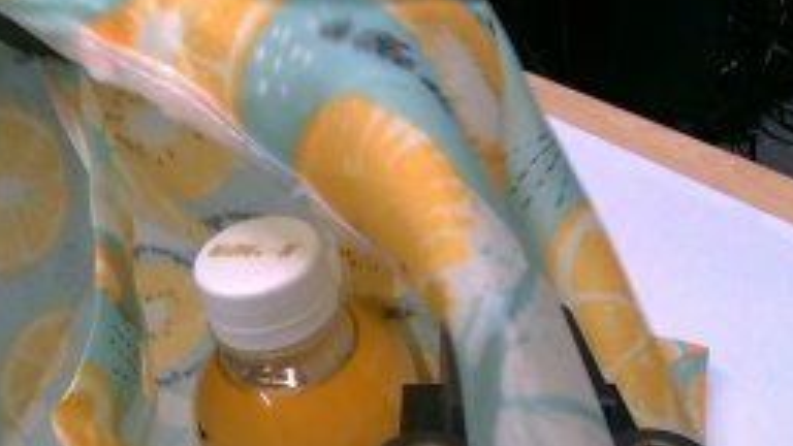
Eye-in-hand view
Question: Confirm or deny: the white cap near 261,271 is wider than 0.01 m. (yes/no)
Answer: yes

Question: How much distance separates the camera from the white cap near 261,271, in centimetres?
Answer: 14.7 cm

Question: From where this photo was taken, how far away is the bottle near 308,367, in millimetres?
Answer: 158 mm

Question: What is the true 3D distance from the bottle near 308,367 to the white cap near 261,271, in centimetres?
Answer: 2.6 cm

